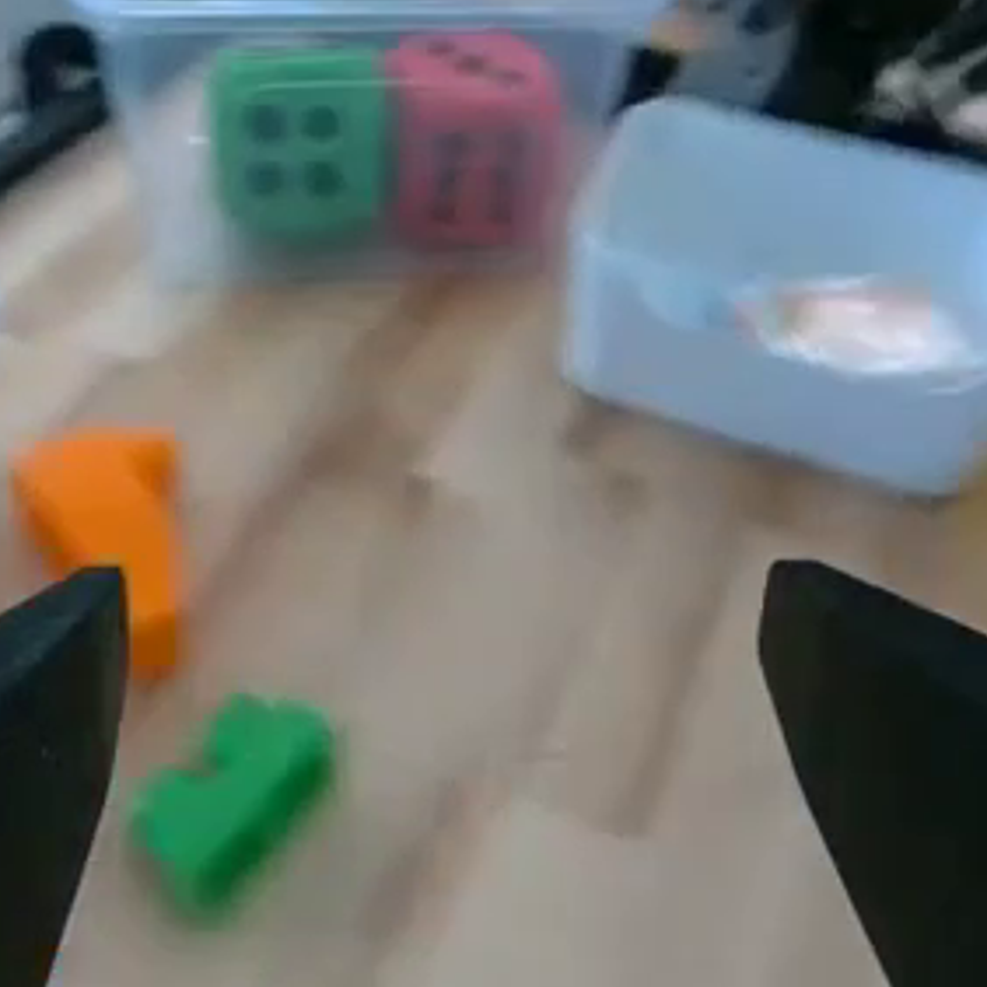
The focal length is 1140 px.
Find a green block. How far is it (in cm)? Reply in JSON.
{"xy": [222, 806], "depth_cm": 32.8}
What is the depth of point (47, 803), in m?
0.085
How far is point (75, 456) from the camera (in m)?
0.424
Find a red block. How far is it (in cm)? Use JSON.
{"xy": [477, 103], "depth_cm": 49.5}
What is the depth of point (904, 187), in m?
0.514
